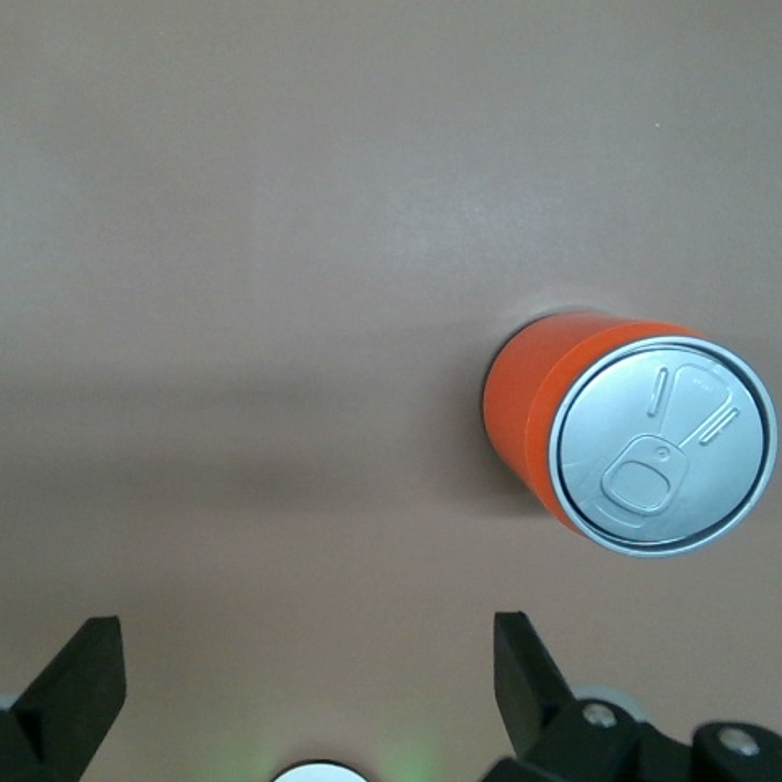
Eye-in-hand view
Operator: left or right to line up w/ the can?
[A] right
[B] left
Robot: [A] right
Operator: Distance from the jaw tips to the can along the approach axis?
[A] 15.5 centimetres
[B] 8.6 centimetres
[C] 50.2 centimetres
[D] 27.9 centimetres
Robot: [D] 27.9 centimetres
